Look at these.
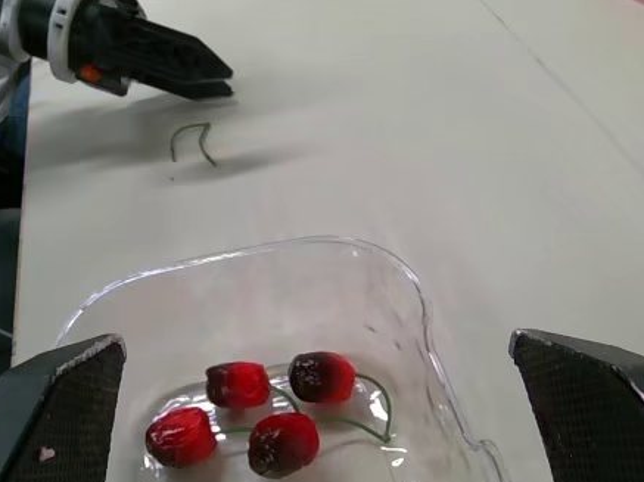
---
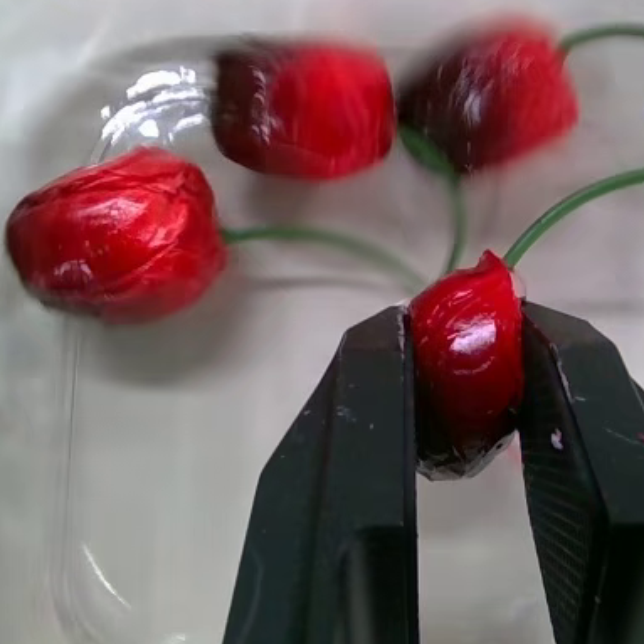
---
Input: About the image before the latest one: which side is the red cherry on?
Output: left
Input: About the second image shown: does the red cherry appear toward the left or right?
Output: left
